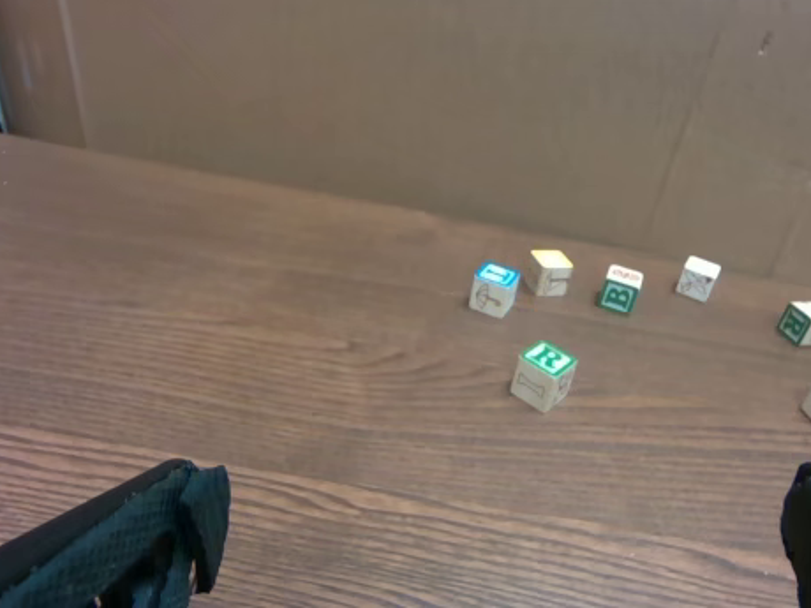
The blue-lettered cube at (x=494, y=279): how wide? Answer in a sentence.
Width-wise, the blue-lettered cube at (x=494, y=279) comes in at 0.035m.
